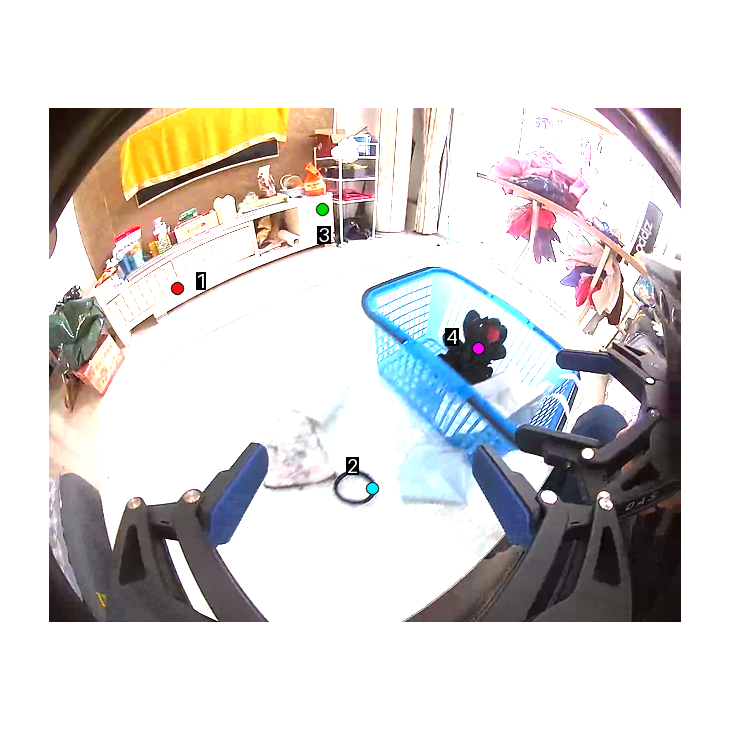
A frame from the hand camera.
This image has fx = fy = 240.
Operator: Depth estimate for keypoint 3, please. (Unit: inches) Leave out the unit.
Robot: 53.5
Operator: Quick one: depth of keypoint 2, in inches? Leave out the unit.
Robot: 10.1
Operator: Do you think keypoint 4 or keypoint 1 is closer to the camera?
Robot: keypoint 4
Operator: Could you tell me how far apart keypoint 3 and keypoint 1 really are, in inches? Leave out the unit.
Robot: 42.8
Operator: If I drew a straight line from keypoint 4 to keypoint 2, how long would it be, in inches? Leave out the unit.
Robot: 8.2
